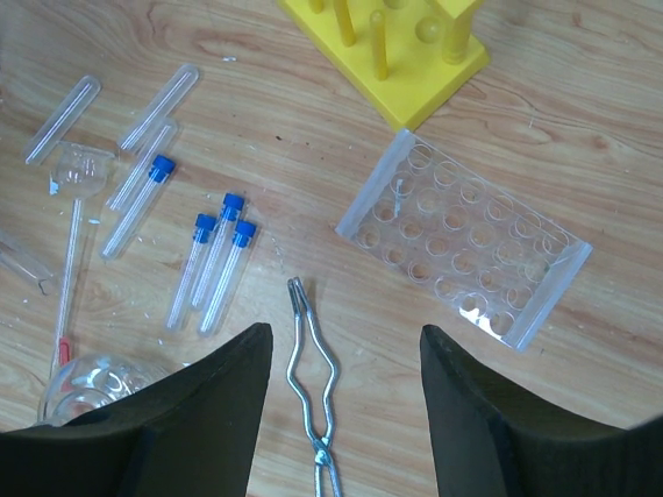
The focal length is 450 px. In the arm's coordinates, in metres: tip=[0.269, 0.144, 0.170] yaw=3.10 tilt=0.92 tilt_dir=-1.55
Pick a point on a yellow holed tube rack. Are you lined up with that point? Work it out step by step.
Yellow holed tube rack: at (407, 52)
Going straight down, the gripper lands at: (374, 317)
Offset right in the image ≈ 0.023 m
Offset up in the image ≈ 0.173 m
Image right, in the arm's axes = (cos(yaw), sin(yaw)) = (cos(3.10), sin(3.10)) = (-0.999, 0.042)
Image up, in the arm's axes = (-sin(yaw), cos(yaw)) = (-0.042, -0.999)
Move = offset right × image right + offset up × image up = 0.023 × (-0.999, 0.042) + 0.173 × (-0.042, -0.999) = (-0.030, -0.172) m
Target = tip + move = (0.269, 0.144) + (-0.030, -0.172) = (0.239, -0.028) m
Distance to move = √((-0.030)² + (-0.172)²) = 0.175 m
Lined up (within 0.02 m)? 0.175 ≥ 0.02, so no
